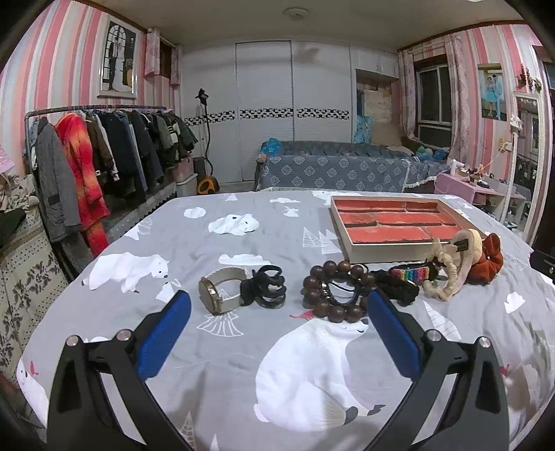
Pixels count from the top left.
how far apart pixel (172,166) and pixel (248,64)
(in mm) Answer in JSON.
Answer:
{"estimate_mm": 2219}
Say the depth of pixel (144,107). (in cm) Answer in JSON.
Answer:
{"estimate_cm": 171.2}
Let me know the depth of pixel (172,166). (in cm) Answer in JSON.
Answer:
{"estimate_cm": 210.9}
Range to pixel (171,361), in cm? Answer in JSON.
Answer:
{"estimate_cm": 16.9}
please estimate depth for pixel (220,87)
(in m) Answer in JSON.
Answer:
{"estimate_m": 2.917}
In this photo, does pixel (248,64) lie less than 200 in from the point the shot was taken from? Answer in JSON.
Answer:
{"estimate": true}
